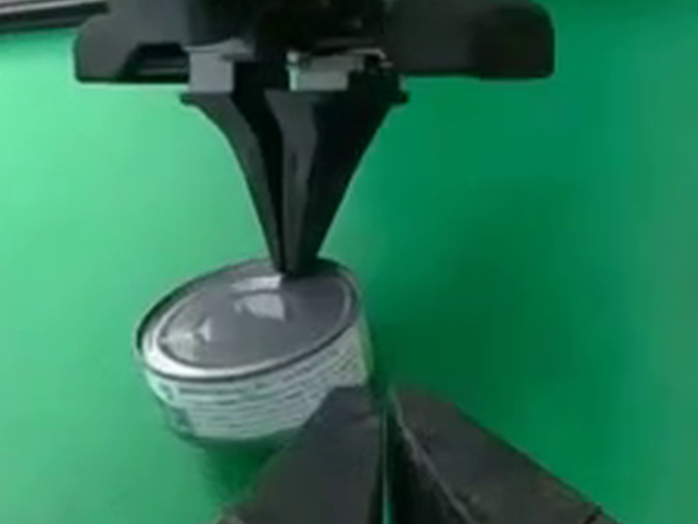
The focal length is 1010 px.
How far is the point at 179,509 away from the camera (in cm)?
36.7

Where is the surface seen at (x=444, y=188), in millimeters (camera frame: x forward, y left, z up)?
(443, -41, 32)

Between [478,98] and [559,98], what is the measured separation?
3.9 centimetres

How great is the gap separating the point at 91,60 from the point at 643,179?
0.752 feet

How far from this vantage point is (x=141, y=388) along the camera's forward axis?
0.418 meters

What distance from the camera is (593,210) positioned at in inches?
15.95

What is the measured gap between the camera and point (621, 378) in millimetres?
346

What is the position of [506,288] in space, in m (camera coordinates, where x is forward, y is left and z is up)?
(0.392, -0.060, -0.010)

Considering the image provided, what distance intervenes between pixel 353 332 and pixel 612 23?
8.85 inches

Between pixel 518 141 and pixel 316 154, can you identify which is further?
pixel 518 141

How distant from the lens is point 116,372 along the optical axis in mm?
431

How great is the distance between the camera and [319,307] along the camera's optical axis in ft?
1.218

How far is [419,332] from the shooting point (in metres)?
0.391

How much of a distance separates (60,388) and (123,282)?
2.42 inches

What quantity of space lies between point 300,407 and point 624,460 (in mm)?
108

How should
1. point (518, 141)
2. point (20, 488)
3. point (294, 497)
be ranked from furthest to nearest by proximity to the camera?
1. point (518, 141)
2. point (20, 488)
3. point (294, 497)

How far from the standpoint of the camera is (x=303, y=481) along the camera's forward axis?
0.080 metres

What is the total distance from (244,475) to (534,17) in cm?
19.5

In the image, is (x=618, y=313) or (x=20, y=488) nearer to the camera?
(x=618, y=313)

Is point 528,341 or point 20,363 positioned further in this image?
point 20,363

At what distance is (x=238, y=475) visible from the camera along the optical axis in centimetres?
37.0

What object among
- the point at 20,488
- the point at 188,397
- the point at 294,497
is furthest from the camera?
the point at 20,488

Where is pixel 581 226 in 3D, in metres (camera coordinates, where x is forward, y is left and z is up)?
(0.401, -0.090, 0.014)
